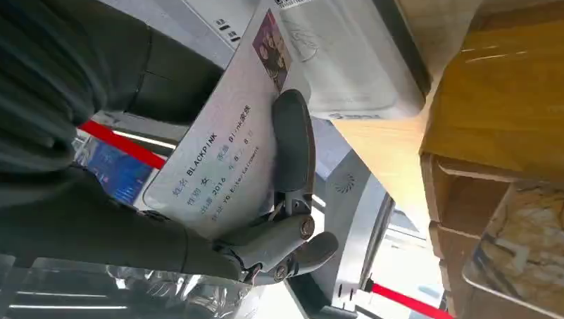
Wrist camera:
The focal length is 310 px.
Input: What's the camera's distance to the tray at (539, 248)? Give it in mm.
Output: Estimated at 67mm.
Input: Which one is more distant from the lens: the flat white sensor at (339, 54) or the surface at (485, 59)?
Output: The flat white sensor at (339, 54), it's more distant.
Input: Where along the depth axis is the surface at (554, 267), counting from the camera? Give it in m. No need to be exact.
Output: 0.06m, roughly.
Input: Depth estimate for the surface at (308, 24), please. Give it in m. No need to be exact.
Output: The surface at (308, 24) sits about 0.12m away.
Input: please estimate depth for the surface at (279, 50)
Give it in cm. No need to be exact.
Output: Estimated at 12cm.
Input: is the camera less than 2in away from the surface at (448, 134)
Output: no
